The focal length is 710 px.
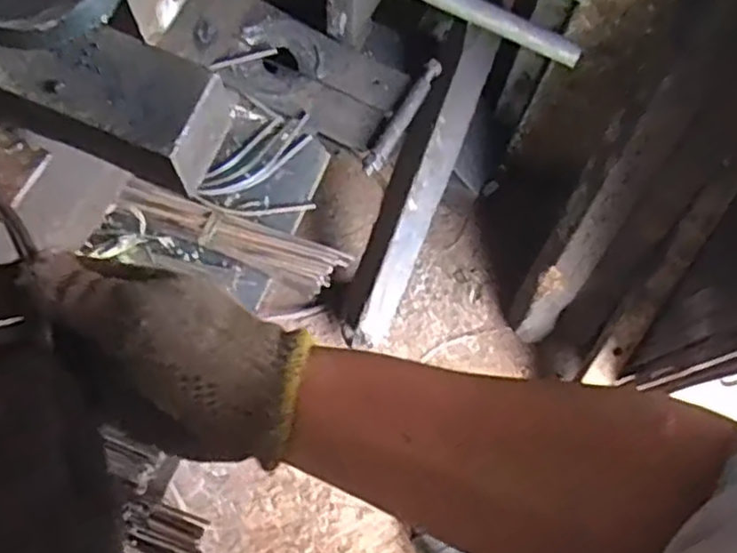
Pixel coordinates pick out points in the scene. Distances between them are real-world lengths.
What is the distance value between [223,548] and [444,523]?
3.226 feet

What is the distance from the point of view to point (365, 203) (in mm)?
1359

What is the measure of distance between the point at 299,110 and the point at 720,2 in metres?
0.54

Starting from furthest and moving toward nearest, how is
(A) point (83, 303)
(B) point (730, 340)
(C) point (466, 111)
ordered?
1. (C) point (466, 111)
2. (B) point (730, 340)
3. (A) point (83, 303)

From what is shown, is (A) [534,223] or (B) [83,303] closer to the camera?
(B) [83,303]

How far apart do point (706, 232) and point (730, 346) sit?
22.6 cm

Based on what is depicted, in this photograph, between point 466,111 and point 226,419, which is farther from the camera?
point 466,111

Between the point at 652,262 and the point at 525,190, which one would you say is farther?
the point at 525,190

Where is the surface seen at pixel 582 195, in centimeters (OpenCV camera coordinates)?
(31.8, -12.1, 104.9)

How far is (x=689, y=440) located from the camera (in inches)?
11.55

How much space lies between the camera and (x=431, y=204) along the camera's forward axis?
1.19 meters

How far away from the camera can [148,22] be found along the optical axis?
371 mm

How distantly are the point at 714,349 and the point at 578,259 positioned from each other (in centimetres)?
27.1

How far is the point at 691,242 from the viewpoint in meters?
1.02

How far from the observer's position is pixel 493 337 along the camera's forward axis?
1321 millimetres

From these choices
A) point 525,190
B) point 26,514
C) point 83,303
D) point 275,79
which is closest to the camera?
point 26,514

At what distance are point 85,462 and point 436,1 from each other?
2.170 ft

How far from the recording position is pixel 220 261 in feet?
3.06

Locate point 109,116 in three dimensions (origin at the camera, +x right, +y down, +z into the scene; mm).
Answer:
(-118, -73, 323)

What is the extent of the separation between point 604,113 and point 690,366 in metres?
0.40

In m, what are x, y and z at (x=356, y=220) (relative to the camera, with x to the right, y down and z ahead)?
(-0.022, -0.108, 1.355)

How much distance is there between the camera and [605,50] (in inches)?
39.29

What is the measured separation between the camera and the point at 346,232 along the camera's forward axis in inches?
53.37
